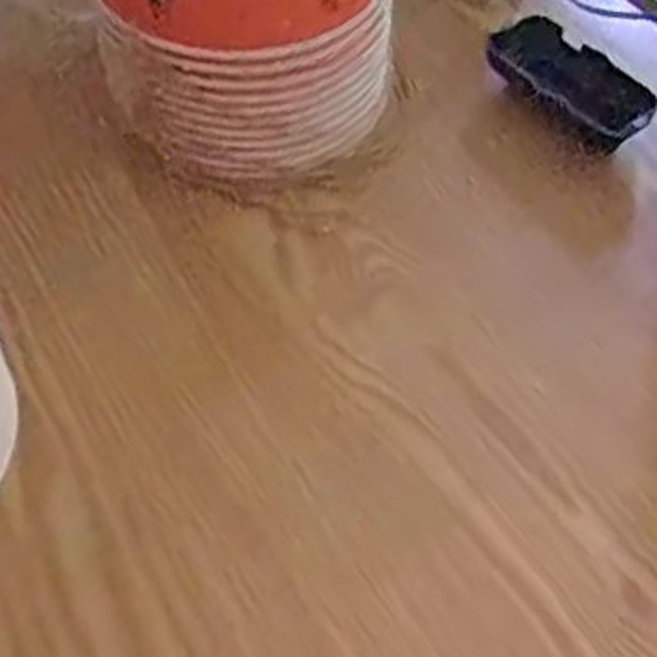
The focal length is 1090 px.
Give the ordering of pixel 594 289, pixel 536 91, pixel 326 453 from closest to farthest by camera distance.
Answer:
pixel 326 453
pixel 594 289
pixel 536 91

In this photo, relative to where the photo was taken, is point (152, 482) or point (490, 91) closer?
point (152, 482)

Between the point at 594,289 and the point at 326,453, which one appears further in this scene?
the point at 594,289

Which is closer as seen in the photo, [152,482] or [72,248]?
[152,482]

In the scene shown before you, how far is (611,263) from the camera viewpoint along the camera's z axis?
0.584m

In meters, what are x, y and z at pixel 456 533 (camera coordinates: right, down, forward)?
(0.057, 0.091, 0.488)

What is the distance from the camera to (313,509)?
1.627 ft

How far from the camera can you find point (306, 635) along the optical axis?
0.462 meters

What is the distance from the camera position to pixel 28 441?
1.694 feet

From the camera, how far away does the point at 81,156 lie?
1.973ft

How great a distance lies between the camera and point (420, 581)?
0.476 m

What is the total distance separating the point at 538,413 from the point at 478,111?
21.7 cm

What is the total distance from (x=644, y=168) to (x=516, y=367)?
0.174 metres

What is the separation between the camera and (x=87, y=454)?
0.513 m

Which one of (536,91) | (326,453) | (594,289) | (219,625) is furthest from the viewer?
(536,91)

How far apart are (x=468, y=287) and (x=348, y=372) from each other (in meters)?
0.083

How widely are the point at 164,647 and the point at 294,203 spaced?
24.9 centimetres

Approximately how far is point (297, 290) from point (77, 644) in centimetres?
20.2

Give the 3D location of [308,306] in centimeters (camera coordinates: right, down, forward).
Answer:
(-1.0, -1.2, 56.5)

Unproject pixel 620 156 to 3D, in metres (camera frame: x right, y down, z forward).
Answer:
(0.177, -0.105, 0.645)

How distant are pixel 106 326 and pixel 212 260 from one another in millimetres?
65

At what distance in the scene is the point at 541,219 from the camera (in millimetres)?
605

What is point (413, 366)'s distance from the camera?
54.1cm
